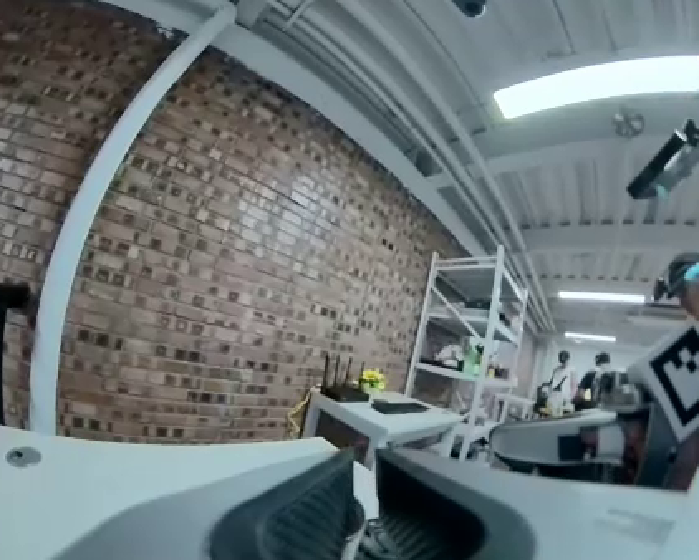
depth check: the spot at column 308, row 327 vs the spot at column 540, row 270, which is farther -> the spot at column 540, row 270
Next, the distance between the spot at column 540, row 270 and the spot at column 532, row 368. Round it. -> 2.3 m
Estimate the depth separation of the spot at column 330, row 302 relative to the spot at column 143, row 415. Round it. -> 0.7 m
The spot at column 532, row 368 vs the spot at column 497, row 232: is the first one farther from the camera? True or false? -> true
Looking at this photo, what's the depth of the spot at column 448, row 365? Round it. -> 1.7 m
